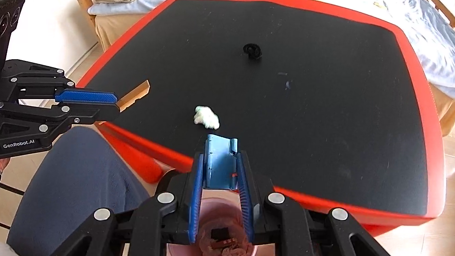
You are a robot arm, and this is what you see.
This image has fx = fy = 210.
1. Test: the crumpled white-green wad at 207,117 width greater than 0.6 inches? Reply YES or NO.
YES
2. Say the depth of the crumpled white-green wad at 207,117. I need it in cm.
26.9 centimetres
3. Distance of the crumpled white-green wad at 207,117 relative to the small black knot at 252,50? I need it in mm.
149 millimetres
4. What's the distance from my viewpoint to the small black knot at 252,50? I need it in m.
0.343 metres
